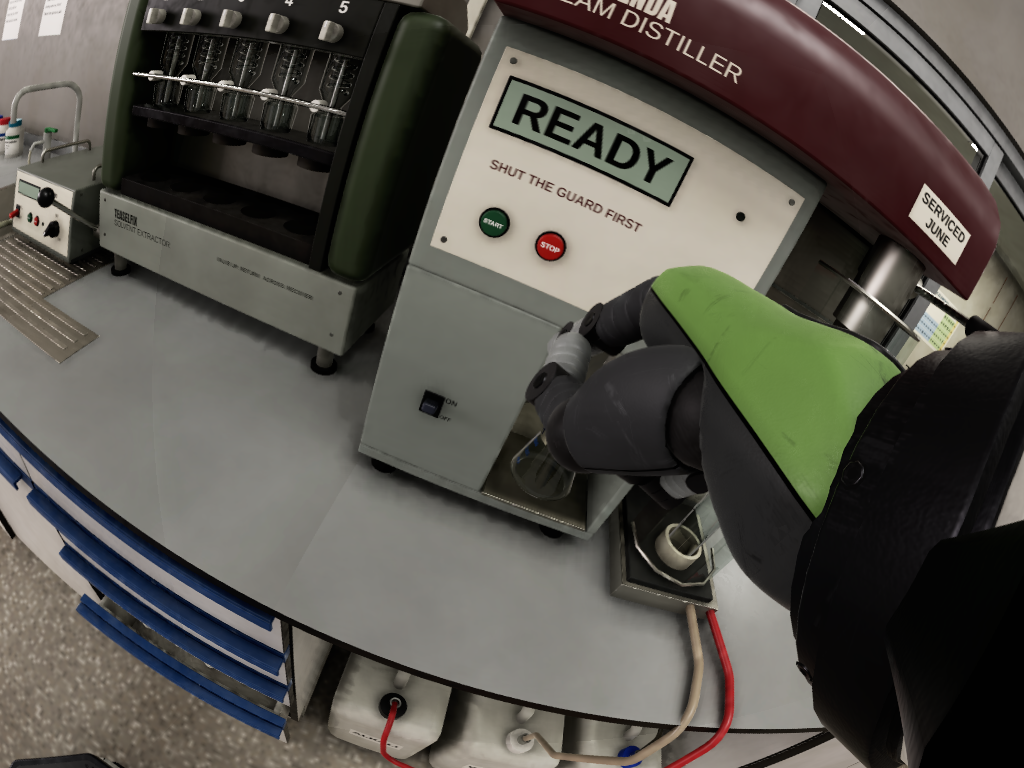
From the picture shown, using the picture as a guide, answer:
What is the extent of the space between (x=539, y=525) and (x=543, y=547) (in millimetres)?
34

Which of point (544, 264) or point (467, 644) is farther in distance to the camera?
point (467, 644)

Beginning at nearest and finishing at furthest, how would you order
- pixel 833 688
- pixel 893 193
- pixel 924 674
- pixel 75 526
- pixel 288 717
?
pixel 924 674 < pixel 833 688 < pixel 893 193 < pixel 75 526 < pixel 288 717

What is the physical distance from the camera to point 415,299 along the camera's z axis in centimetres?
40.5

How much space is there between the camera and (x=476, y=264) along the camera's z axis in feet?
1.249

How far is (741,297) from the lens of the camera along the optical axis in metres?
0.092

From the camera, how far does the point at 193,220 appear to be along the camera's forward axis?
0.534 meters

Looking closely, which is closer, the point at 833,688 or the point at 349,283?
the point at 833,688

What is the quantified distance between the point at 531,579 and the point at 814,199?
1.594ft

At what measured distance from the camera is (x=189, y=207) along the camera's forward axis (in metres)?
0.524

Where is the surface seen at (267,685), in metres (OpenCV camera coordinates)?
(-0.390, 0.480, 0.546)

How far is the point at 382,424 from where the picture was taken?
0.485 metres

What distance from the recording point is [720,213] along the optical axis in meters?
0.327

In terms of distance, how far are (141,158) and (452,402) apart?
698mm

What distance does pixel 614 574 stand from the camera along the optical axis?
529 mm

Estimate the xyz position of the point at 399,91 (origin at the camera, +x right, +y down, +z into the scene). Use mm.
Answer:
(-123, -319, 419)

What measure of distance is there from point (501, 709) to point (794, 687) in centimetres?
60.0

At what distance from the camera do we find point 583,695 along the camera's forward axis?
1.288 ft

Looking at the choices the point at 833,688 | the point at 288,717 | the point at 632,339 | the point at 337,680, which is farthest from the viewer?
the point at 337,680

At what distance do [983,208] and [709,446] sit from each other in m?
0.458

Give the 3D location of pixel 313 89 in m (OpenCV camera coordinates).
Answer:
(-0.300, -0.445, 0.548)

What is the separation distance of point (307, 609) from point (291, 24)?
64.4cm

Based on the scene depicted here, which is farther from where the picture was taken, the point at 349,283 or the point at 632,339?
the point at 349,283
